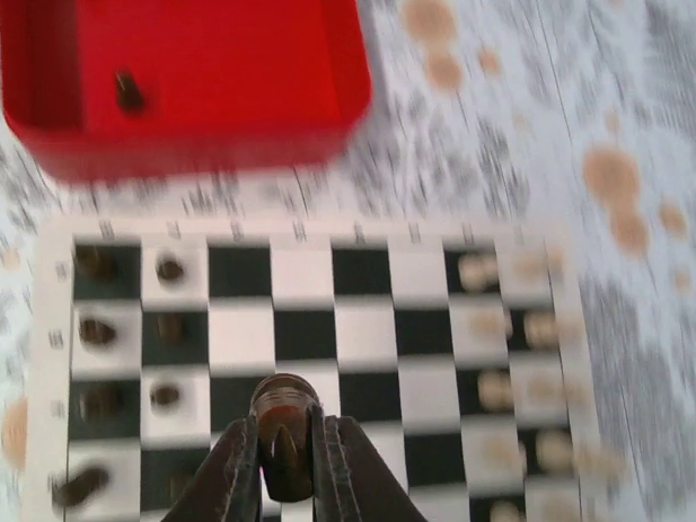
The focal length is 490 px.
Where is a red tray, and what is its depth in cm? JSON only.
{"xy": [177, 141], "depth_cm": 24.1}
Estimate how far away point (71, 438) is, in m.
0.252
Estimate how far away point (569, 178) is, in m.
0.337
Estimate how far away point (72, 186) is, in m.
0.276
